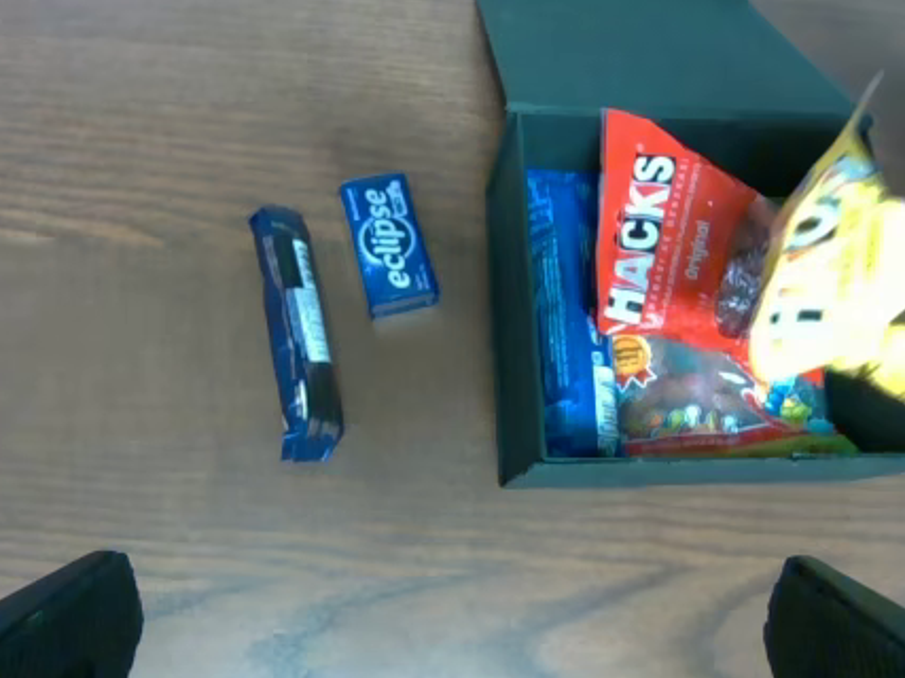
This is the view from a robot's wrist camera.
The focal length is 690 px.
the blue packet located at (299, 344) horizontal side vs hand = Left.
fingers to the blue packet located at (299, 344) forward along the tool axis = 24 cm.
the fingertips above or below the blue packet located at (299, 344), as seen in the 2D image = Below.
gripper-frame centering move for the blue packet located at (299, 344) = Left by 7 cm, down by 8 cm.
